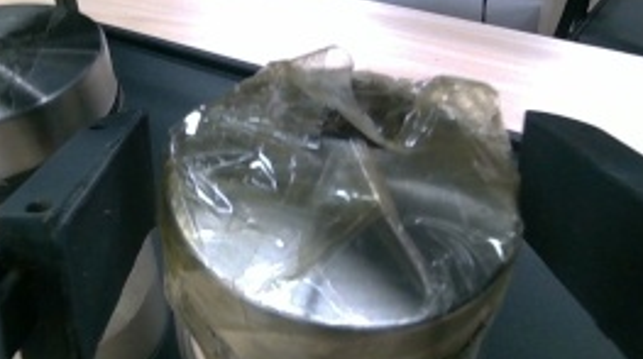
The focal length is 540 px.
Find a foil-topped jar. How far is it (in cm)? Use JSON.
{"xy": [341, 225], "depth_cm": 8.0}
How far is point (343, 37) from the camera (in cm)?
46.0
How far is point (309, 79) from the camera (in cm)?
11.6
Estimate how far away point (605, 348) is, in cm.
22.0
